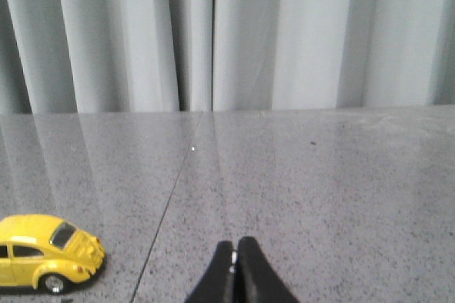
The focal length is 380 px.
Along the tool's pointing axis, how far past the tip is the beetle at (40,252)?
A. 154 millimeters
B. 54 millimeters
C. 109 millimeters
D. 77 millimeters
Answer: C.
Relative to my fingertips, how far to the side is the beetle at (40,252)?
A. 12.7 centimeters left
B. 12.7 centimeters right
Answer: A.
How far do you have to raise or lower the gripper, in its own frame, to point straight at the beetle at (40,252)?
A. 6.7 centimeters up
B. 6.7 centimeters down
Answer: B.
